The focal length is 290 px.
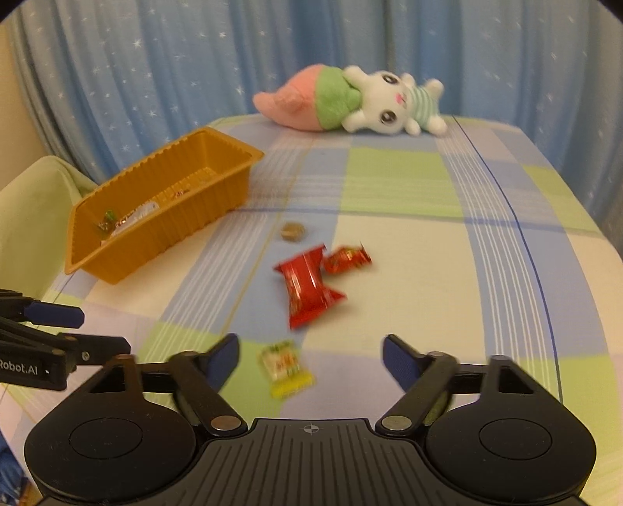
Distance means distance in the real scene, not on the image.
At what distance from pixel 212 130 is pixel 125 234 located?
243 mm

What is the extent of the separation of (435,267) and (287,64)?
0.67 metres

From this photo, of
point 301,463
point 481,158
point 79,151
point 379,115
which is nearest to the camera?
point 301,463

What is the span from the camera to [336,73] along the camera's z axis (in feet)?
1.42

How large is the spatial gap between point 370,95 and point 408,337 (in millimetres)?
409

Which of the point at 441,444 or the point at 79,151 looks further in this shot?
the point at 79,151

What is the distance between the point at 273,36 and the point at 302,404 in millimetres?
774

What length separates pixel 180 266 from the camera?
0.31 m

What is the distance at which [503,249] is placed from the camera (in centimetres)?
25.8

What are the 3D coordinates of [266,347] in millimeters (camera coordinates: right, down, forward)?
(-35, 62, 226)

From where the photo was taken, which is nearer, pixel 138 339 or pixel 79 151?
pixel 138 339

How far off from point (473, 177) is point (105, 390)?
441mm

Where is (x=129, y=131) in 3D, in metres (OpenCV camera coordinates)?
(-0.700, -0.531, 0.875)

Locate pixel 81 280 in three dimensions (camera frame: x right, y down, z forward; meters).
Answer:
(-0.323, 0.016, 0.317)

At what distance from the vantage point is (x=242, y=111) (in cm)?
72.1

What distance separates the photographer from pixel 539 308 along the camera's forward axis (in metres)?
0.20

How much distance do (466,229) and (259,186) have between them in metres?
0.28

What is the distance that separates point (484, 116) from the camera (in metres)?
0.55

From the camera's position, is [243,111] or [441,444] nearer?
[441,444]

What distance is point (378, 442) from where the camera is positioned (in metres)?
0.05

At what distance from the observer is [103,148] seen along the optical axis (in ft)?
3.04

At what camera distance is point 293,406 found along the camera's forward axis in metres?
0.19

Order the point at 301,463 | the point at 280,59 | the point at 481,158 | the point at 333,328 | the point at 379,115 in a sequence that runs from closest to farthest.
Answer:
the point at 301,463 < the point at 333,328 < the point at 481,158 < the point at 379,115 < the point at 280,59
